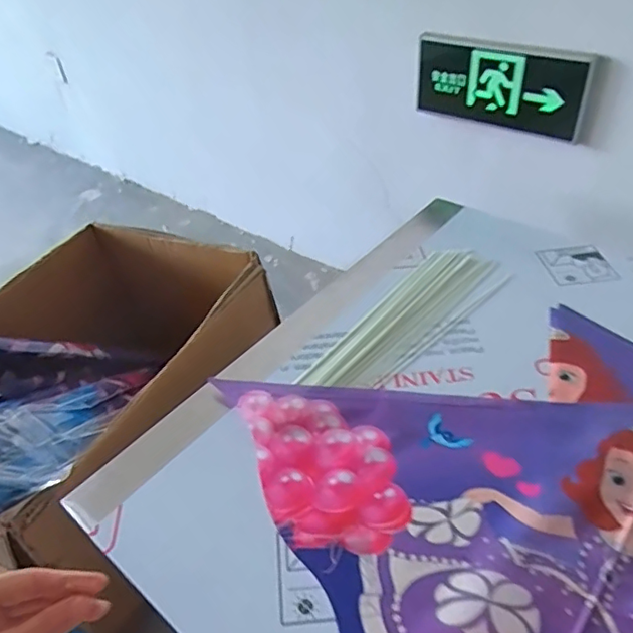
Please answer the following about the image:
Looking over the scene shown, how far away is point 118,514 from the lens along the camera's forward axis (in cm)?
60.7

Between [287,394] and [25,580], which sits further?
[287,394]

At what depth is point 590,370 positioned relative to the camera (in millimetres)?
698

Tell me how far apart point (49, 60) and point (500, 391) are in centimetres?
208.6

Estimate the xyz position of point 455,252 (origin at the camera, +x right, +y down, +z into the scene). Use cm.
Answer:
(22.4, -10.3, 90.2)

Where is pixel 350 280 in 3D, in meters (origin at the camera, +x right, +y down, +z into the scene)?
(0.053, -0.056, 0.877)

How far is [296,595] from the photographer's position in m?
0.525

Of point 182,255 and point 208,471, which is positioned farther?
point 182,255

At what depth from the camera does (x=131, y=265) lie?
116.8 cm

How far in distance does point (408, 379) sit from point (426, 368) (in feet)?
0.115

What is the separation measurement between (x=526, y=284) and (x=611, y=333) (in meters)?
0.135

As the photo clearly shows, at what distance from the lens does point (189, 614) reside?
52.6 cm

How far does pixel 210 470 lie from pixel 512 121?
2.854ft

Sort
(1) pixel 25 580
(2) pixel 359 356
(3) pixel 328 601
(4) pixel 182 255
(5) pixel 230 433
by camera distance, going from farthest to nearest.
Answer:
(4) pixel 182 255, (2) pixel 359 356, (5) pixel 230 433, (3) pixel 328 601, (1) pixel 25 580

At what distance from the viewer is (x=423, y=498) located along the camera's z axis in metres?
0.586

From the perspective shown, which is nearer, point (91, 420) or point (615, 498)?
point (615, 498)

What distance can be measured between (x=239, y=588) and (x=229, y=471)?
0.129 meters

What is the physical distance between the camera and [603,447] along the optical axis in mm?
611

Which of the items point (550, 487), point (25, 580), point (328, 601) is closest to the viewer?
point (25, 580)

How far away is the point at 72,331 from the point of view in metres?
1.198

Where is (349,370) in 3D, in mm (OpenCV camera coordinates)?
(43, 70, 732)

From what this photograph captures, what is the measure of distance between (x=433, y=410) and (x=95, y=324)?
0.828 meters

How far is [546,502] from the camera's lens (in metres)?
0.570
